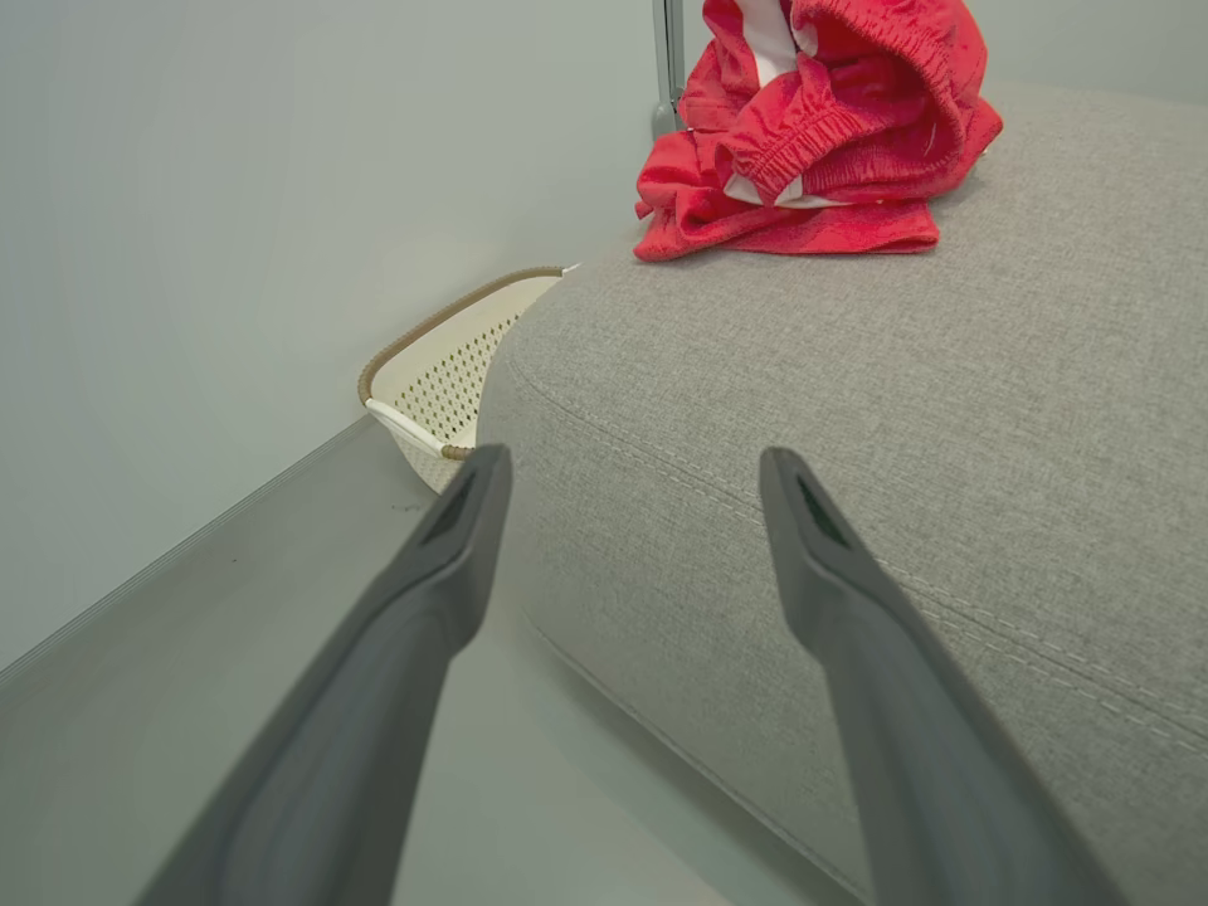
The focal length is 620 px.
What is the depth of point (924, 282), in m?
0.28
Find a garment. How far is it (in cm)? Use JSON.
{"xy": [843, 121], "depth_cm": 27.8}
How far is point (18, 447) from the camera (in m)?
0.47
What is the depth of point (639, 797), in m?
0.39
